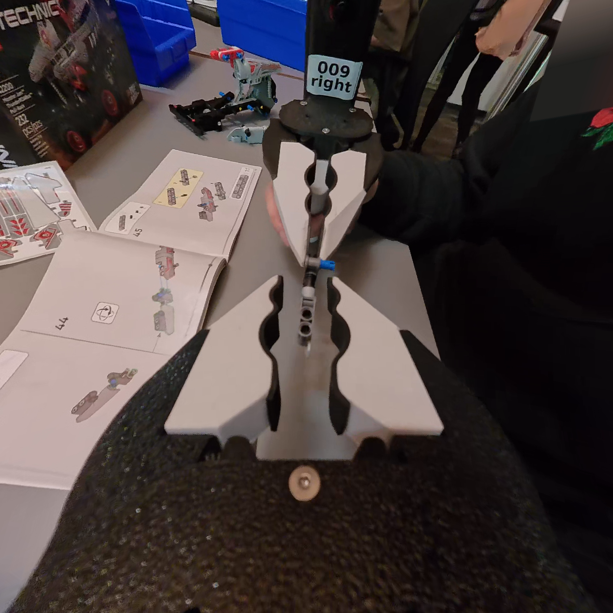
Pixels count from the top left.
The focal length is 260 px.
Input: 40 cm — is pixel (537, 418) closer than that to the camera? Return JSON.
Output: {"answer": true}
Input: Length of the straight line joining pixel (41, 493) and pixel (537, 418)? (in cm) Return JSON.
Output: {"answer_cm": 34.4}
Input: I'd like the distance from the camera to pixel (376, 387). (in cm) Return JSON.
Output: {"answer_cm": 7.4}
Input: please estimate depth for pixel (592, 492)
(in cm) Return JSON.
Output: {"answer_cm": 19.1}
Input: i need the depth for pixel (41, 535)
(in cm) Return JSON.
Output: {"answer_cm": 13.5}
